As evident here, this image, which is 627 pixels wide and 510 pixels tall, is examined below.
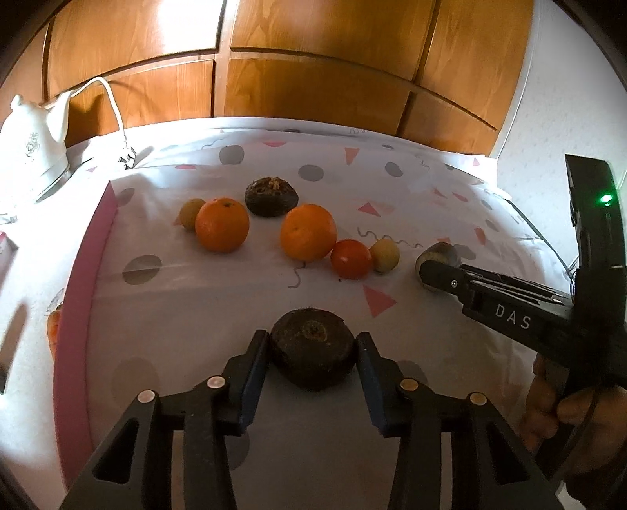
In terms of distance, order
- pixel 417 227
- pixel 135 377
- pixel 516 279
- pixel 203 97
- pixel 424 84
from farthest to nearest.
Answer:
pixel 424 84
pixel 203 97
pixel 417 227
pixel 516 279
pixel 135 377

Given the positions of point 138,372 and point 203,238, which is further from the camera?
point 203,238

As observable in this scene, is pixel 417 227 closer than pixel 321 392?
No

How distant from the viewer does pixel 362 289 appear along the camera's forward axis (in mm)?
165

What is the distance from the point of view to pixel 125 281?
0.413 feet

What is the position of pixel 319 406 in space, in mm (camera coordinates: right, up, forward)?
(4, -65, 105)

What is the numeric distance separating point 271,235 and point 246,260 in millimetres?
35

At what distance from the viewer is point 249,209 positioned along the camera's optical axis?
0.654 feet

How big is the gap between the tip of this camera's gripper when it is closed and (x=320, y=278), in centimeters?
4.7

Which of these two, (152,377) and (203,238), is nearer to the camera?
(152,377)

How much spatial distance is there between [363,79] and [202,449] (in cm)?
53.1

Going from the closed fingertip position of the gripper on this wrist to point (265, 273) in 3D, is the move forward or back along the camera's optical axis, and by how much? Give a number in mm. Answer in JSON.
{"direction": "forward", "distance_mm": 28}

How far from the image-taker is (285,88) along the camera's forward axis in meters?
0.333

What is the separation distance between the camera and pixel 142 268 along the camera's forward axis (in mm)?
137

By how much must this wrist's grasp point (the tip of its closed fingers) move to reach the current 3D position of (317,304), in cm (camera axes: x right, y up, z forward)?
(0.4, 1.5, 1.9)

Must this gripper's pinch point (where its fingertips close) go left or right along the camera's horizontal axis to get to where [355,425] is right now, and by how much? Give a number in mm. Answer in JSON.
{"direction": "right", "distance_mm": 22}

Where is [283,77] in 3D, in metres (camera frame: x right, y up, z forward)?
(-0.049, 0.342, 0.317)

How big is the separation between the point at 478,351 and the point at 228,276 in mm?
188

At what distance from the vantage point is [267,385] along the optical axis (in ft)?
0.353

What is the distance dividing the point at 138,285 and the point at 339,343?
0.130 metres

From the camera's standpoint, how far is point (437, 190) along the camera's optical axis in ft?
1.136

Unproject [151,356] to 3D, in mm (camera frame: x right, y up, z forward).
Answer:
(-84, -44, 101)

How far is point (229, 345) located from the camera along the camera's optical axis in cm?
11.8

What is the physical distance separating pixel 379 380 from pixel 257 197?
168 millimetres

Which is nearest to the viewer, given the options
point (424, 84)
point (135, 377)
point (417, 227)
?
point (135, 377)

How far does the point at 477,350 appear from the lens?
0.143 metres

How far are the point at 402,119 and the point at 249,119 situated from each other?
0.325m
